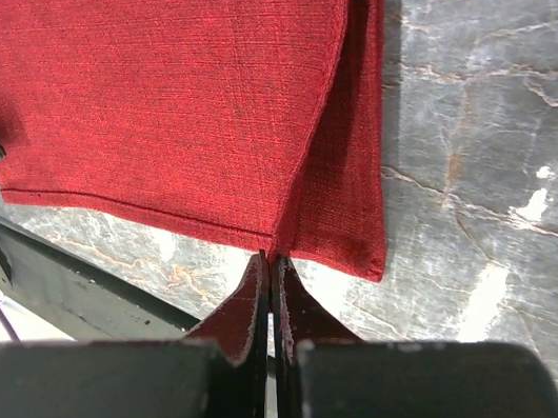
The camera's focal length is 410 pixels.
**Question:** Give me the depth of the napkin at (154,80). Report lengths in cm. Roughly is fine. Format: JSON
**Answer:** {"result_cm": 17}

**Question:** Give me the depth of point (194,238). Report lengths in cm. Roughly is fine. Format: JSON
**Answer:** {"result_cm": 22}

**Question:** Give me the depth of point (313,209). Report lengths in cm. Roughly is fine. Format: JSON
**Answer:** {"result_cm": 16}

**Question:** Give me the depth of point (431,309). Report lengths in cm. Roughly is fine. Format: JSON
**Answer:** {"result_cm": 16}

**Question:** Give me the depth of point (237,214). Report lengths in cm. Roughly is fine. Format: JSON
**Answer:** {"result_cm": 18}

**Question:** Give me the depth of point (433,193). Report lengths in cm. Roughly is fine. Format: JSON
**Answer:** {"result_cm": 14}

